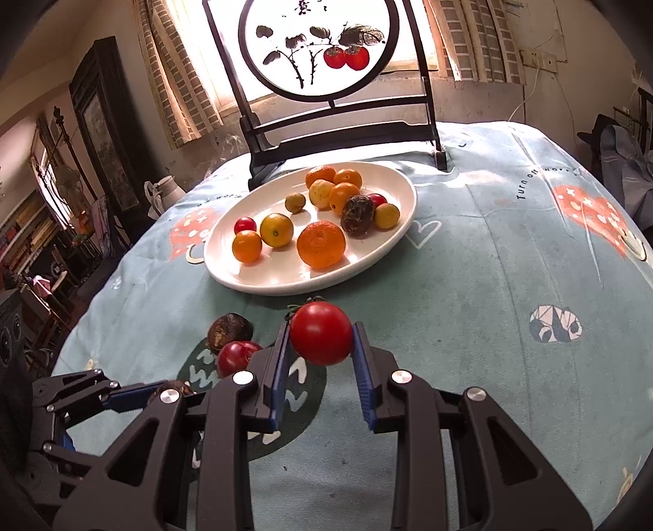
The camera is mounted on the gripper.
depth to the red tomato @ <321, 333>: 10.4 cm
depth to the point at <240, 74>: 87.0 cm
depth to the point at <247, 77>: 87.4 cm
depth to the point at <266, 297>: 23.7 cm
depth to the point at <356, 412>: 14.0 cm
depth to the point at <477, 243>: 20.5 cm
